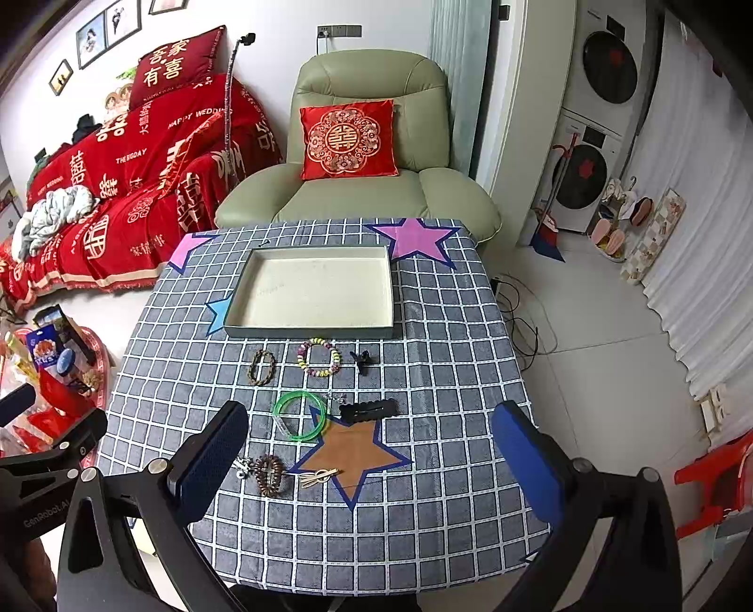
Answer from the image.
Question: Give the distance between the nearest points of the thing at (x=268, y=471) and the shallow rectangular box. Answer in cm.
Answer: 19.3

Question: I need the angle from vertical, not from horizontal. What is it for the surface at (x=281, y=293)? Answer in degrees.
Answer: 88

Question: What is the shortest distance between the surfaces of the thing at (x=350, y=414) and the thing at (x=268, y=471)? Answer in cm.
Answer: 10.7

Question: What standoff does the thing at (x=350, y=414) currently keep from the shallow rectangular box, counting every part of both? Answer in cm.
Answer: 10.5

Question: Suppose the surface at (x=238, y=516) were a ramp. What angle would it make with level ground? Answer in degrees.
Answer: 0

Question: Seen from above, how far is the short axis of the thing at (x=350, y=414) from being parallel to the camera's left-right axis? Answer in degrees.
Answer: 77

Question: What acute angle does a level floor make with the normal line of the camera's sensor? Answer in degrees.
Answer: 49

